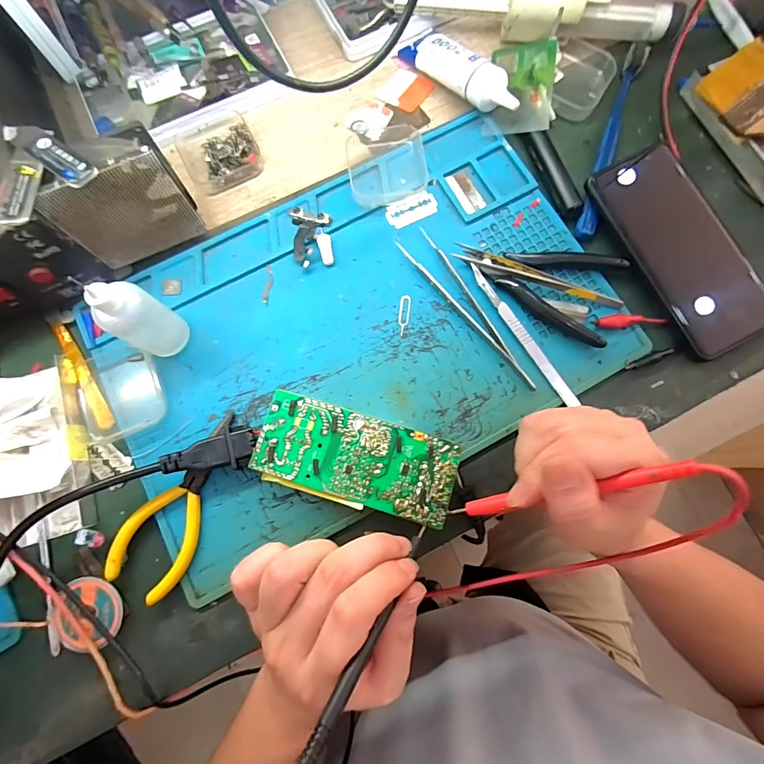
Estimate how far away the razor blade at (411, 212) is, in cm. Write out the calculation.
Edges: (387, 220), (435, 199)
Physical size across the view ≈ 4.4 cm
Size in pixels = √((435 − 387)² + (220 − 199)²) = 52 px
Focal length ≈ 390 px
Distance from the camera = focal length × physical size ÷ size in pixels = 390 × 4.4 ÷ 52 = 33.0 cm
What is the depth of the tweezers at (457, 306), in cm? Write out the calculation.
Edges: (395, 241), (536, 388)
Physical size across the view ≈ 15.6 cm
Size in pixels = √((536 − 395)² + (388 − 241)²) = 204 px
Distance from the camera = focal length × physical size ÷ size in pixels = 390 × 15.6 ÷ 204 = 29.8 cm
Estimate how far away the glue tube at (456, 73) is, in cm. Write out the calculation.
Edges: (417, 41), (518, 107)
Physical size across the view ≈ 10.2 cm
Size in pixels = √((518 − 417)² + (107 − 41)²) = 121 px
Distance from the camera = focal length × physical size ÷ size in pixels = 390 × 10.2 ÷ 121 = 32.9 cm
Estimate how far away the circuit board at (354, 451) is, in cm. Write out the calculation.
Edges: (259, 430), (453, 490)
Physical size across the view ≈ 14.0 cm
Size in pixels = √((453 − 259)² + (490 − 430)²) = 203 px
Distance from the camera = focal length × physical size ÷ size in pixels = 390 × 14.0 ÷ 203 = 26.9 cm
